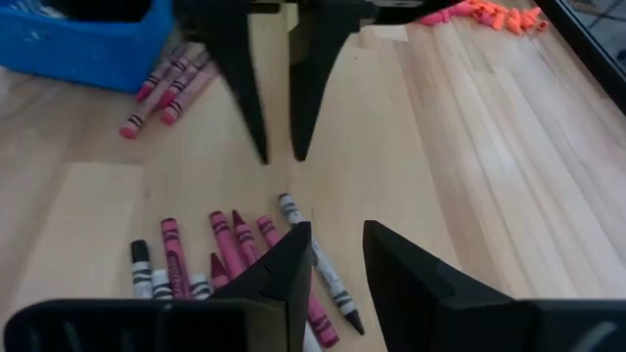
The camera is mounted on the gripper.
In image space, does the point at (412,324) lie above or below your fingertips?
The point at (412,324) appears below the fingertips in the picture.
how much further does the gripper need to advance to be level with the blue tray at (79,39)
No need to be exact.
0.10 m more.
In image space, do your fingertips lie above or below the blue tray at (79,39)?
The fingertips appear below the blue tray at (79,39) in the image.
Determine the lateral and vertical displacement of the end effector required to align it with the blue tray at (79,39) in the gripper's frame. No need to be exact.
Go 0.15 m left and 0.07 m up.
